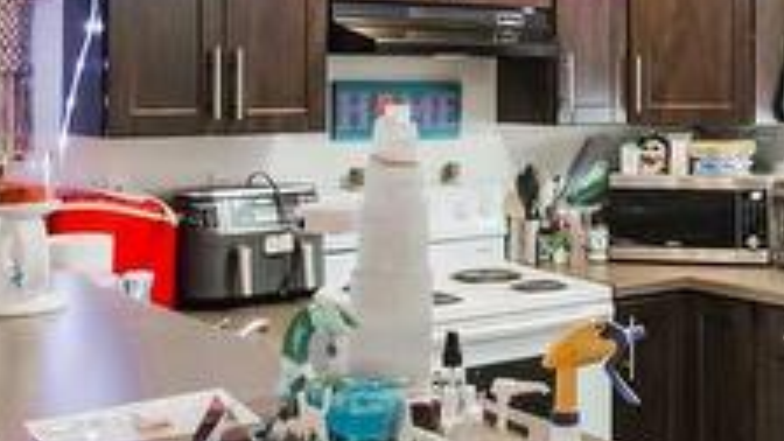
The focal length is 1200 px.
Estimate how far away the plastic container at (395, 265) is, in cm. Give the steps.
Opposite edges: (393, 102), (393, 382)
True span: about 26.5 cm
Span in pixels = 382 - 102 = 280 px
Depth = focal length * true span / span in pixels = 1200 * 26.5 / 280 = 113.6 cm
